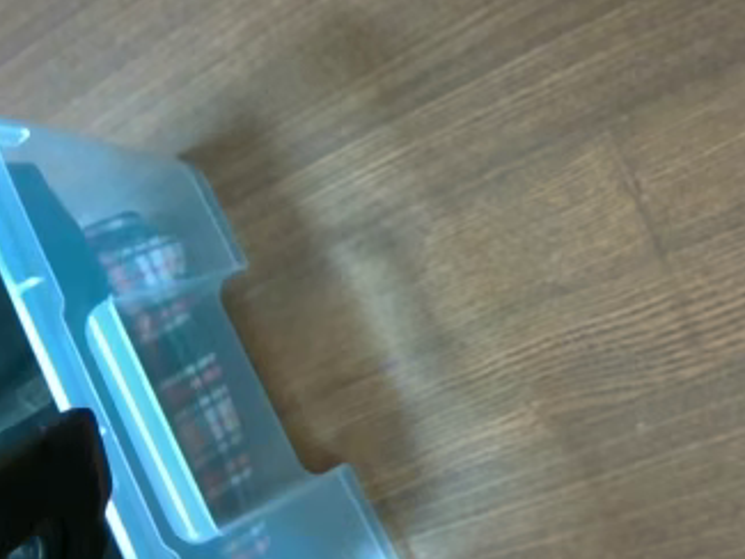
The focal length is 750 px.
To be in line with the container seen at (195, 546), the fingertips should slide 3.5in to the left.
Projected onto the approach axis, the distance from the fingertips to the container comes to 3.5in.
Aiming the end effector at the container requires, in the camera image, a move down.
